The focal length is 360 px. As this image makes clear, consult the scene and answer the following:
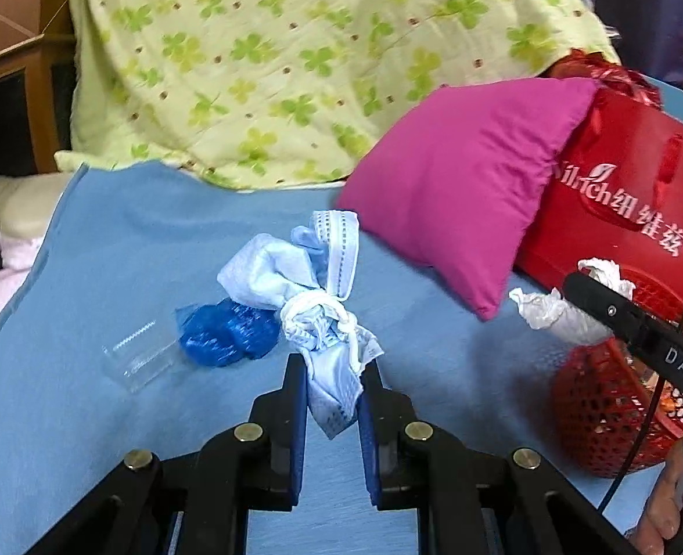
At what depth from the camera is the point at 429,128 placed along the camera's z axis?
1.718 ft

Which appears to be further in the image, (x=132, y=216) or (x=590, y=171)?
(x=132, y=216)

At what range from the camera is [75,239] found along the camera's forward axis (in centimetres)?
50.3

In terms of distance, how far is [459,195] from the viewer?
1.461 ft

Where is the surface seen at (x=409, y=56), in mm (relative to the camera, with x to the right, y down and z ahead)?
(170, -536, 737)

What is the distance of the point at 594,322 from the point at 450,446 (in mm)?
148

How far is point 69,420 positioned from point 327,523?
266mm

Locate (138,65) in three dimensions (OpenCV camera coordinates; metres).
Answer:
(-0.518, -0.546, 0.690)

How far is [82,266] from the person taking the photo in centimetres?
46.5

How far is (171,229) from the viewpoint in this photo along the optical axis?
559mm

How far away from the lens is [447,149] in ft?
1.550

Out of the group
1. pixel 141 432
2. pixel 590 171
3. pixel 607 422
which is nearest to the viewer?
pixel 607 422

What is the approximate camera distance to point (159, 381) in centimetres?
32.1

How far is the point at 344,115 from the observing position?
0.919 m

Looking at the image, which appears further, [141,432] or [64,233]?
[64,233]

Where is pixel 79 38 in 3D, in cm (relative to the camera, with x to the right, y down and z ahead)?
(-75.2, -69.8, 64.5)

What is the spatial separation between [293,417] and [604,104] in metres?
0.572

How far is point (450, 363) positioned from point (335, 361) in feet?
0.964

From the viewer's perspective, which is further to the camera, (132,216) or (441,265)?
(132,216)

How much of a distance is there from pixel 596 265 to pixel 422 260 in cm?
34.3

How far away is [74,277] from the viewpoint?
44.0 centimetres

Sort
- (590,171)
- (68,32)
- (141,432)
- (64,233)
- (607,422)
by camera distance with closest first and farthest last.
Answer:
(607,422)
(141,432)
(590,171)
(64,233)
(68,32)

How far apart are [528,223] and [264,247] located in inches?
15.93
